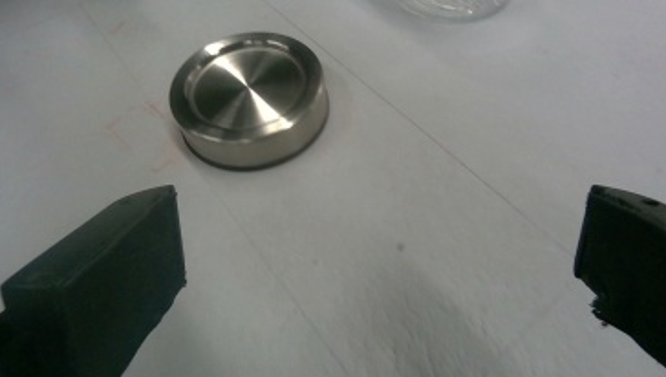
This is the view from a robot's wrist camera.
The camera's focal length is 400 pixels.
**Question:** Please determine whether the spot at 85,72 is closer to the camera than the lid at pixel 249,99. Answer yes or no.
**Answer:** No.

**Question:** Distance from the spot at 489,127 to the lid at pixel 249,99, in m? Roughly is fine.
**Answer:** 0.11 m.

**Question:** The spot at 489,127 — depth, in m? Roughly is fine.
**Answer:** 0.18 m.

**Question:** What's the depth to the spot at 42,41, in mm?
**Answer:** 239 mm.

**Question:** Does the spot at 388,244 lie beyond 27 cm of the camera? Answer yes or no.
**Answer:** No.

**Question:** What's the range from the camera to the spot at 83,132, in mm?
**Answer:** 199 mm.

